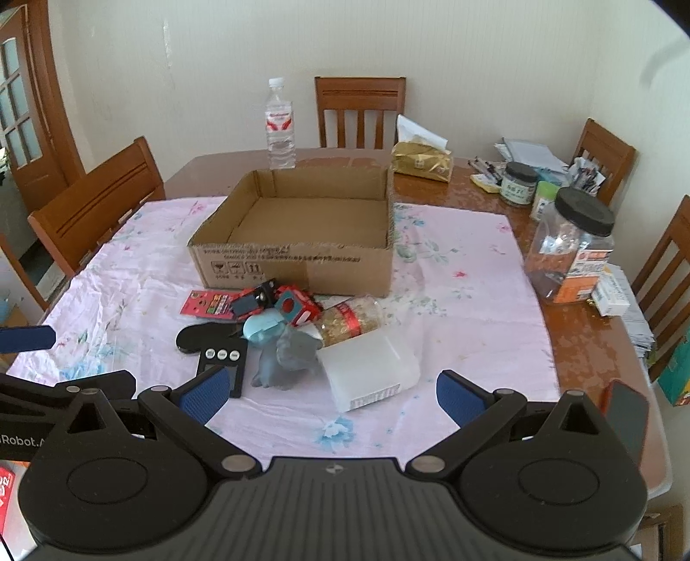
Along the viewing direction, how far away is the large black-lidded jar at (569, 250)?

Roughly 32.0 centimeters.

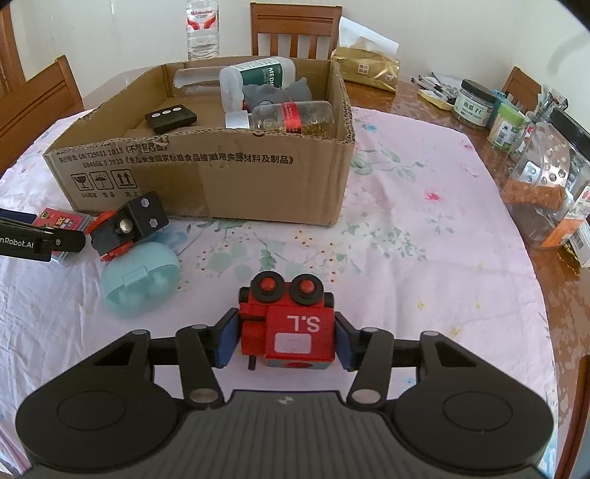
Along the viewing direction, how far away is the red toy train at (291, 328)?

Roughly 12.1 centimeters.

